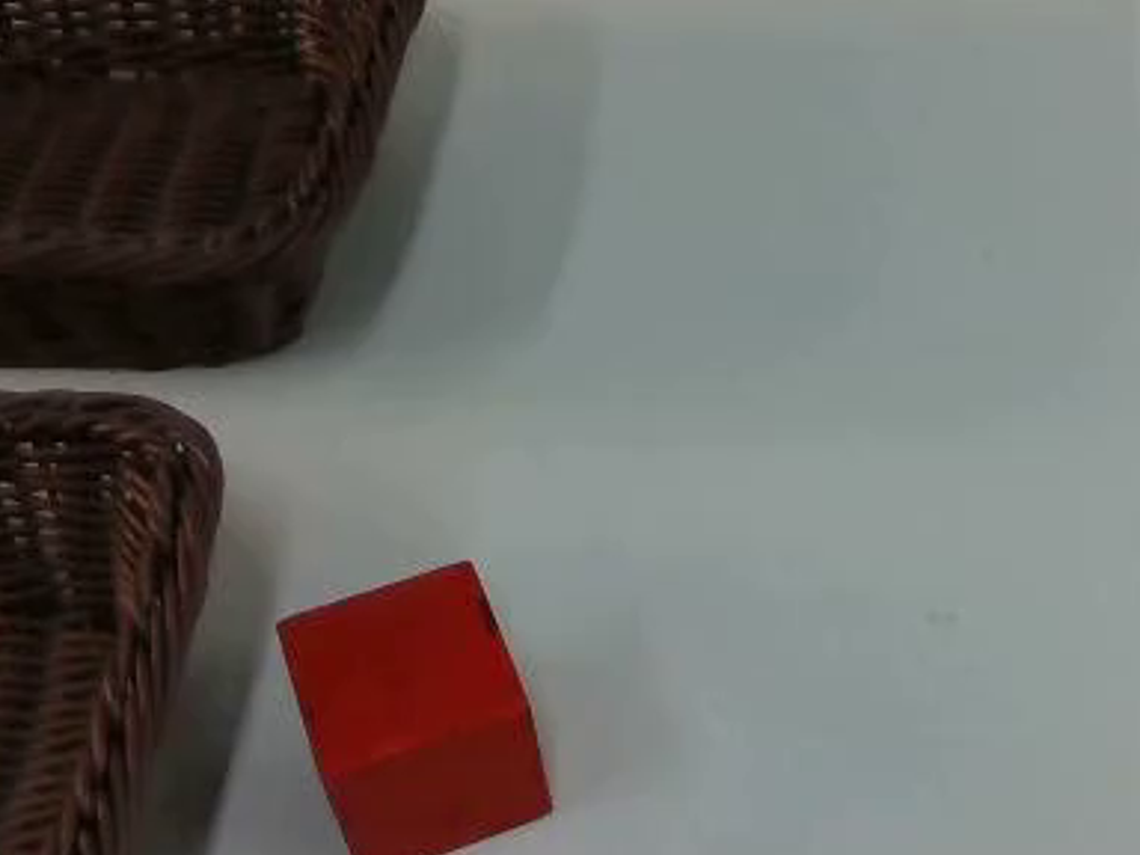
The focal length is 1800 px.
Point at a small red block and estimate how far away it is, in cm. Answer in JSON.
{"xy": [402, 672], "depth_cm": 41.9}
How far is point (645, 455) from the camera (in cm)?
52.7
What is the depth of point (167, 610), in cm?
42.2
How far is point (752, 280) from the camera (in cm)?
57.5
